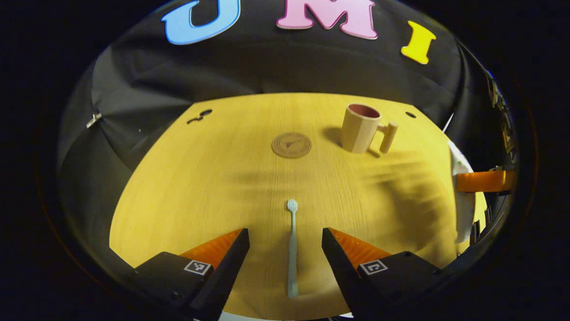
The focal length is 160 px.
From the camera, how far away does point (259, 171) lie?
30.3 centimetres

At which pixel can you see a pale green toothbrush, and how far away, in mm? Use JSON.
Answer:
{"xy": [292, 246], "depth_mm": 189}

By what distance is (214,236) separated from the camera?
0.656 ft

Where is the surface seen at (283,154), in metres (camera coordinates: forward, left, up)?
(0.336, 0.003, 0.014)

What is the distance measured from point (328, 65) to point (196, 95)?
0.576 meters

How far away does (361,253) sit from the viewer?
8.7cm

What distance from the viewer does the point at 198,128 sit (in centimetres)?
43.6

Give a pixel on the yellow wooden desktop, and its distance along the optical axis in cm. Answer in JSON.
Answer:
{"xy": [209, 179], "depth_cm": 28.6}

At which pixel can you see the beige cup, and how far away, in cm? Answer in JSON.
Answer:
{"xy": [360, 128], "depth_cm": 26.9}

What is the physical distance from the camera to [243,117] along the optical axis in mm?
467

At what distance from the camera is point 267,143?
366 millimetres

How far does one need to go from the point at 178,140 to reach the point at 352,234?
52.5 centimetres

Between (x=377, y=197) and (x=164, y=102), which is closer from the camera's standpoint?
(x=377, y=197)

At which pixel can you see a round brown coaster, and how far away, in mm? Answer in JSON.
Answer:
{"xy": [291, 145], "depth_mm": 360}

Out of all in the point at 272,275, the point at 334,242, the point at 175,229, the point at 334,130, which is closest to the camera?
the point at 334,242

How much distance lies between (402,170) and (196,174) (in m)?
0.480

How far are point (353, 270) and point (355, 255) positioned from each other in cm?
1.9

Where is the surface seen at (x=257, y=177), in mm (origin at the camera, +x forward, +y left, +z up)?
(292, 53, -36)

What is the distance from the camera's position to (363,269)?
0.203 ft

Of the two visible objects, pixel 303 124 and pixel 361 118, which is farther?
pixel 303 124

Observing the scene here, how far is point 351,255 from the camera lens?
0.287ft
